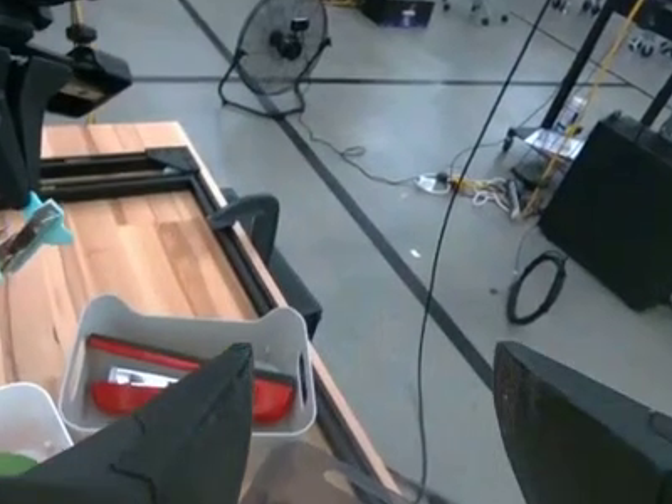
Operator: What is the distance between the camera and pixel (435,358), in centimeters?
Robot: Close to 179.6 cm.
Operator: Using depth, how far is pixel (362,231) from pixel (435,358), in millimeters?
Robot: 664 mm or so.
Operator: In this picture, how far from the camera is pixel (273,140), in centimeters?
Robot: Approximately 263.5 cm.
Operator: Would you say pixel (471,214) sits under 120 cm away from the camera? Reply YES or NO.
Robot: NO
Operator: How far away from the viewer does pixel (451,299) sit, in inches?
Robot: Its depth is about 80.7 in.
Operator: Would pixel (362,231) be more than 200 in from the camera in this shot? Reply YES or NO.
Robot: NO
